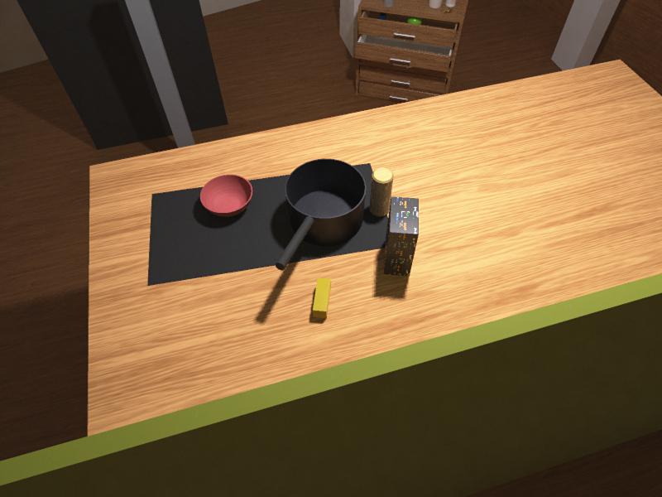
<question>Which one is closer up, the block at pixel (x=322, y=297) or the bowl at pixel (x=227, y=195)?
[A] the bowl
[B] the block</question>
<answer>B</answer>
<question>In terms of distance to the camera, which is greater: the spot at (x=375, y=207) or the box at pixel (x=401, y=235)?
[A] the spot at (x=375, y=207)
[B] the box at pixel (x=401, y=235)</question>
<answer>A</answer>
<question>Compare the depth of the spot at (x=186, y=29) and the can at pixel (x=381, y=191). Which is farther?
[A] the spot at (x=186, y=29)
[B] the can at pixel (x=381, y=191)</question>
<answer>A</answer>
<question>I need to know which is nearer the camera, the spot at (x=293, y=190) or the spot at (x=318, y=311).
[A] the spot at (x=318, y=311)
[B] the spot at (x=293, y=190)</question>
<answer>A</answer>
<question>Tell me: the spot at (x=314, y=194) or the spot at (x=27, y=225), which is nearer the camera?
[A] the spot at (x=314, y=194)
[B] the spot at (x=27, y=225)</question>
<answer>A</answer>
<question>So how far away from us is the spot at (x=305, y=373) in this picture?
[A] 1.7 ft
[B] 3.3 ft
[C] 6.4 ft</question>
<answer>B</answer>
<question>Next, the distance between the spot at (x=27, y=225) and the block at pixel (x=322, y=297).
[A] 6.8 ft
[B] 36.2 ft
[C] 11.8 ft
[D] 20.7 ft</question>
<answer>A</answer>
